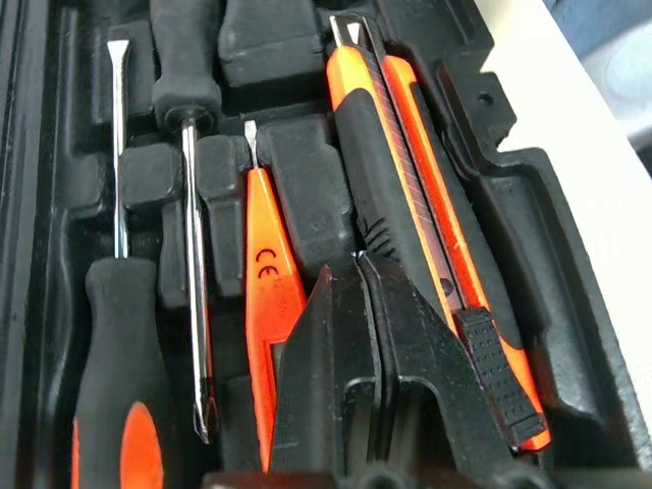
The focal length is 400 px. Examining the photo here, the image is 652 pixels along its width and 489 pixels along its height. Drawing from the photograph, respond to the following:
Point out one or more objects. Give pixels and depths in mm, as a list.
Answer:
- slim red-handled screwdriver (266,275): 108 mm
- black-and-orange utility knife (409,205): 110 mm

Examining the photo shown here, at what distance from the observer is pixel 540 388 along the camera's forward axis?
0.10m

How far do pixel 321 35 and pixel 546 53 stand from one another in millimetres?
89

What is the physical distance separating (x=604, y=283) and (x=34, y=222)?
16.9 cm

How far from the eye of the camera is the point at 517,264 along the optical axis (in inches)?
4.25

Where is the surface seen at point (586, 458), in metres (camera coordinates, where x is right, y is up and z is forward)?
(0.062, -0.051, 0.095)

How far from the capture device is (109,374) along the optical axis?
98 mm

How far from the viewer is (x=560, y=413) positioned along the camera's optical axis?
0.10 meters

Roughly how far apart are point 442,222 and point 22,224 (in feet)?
0.38

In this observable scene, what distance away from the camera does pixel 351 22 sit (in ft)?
0.45

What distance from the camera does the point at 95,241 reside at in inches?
4.73

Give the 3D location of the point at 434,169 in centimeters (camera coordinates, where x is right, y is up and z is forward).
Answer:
(3.1, 2.2, 11.6)

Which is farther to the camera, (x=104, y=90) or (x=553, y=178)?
(x=104, y=90)

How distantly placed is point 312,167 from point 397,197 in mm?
27

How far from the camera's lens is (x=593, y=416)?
9.2 centimetres

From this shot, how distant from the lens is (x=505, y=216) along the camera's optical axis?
11.1 cm

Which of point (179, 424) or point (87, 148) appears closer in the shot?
point (179, 424)
